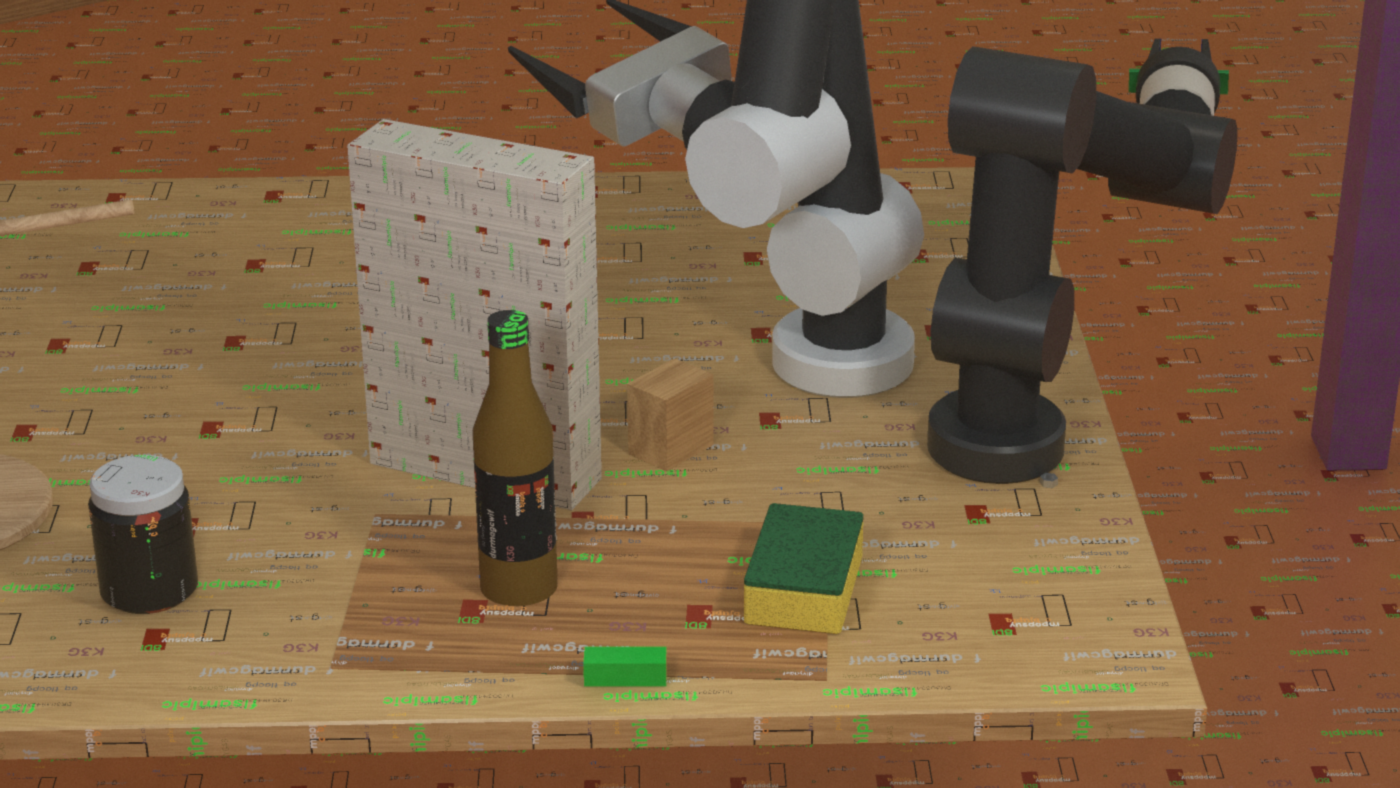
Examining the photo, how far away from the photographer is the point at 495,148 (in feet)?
6.835

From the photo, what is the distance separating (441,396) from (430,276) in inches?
4.24

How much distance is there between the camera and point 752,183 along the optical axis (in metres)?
2.179

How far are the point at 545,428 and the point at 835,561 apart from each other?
0.242 meters

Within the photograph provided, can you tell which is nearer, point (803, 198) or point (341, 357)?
point (803, 198)

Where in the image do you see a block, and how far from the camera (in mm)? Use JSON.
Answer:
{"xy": [670, 414], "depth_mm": 2197}

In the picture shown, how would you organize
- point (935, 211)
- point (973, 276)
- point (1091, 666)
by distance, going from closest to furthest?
point (1091, 666)
point (973, 276)
point (935, 211)

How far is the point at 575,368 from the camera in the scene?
6.941 feet

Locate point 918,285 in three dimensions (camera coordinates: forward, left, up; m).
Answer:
(2.522, -0.206, 0.102)

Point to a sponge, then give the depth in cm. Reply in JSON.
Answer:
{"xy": [803, 568], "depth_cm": 201.0}

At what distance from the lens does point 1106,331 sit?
12.746ft

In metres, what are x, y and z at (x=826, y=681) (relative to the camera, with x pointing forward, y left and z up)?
(1.954, -0.092, -0.210)

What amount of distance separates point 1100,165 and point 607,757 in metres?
1.064

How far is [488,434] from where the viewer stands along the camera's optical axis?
1.977 metres

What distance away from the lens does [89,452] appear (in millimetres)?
2250

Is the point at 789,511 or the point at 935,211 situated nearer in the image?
the point at 789,511

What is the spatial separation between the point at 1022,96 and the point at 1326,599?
138.2 cm

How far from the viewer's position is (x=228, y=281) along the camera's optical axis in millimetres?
2533

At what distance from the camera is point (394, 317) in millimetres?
2150
